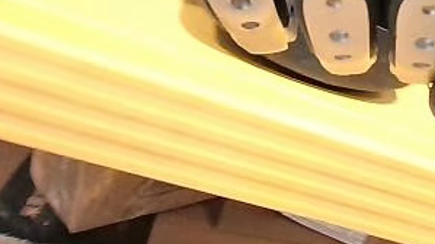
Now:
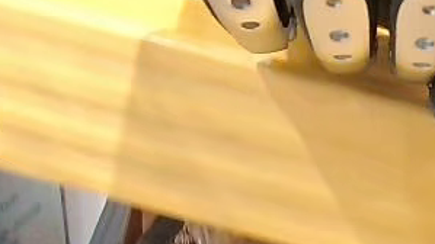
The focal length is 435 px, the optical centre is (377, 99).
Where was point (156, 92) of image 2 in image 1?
[71, 75]
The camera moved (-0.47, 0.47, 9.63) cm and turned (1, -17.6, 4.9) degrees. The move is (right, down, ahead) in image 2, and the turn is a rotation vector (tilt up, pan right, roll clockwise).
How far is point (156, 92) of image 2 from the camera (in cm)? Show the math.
Match in image 1: (71, 75)
Lens distortion: small
With the camera's turn undone = (71, 75) rotated by (-1, 17.6, -4.9) degrees = (239, 103)
Shift in x = 239 - 156 = 83 px
Pixels from centre = 239 - 377 = -138 px
Depth = (focal length × move right - pixels from centre × move ahead) / shift = (435 × (-0.47) - (-138) × 9.63) / 83 = (-204.45 - (-1328.94)) / 83 = 1124.49 / 83 = 13.5 cm
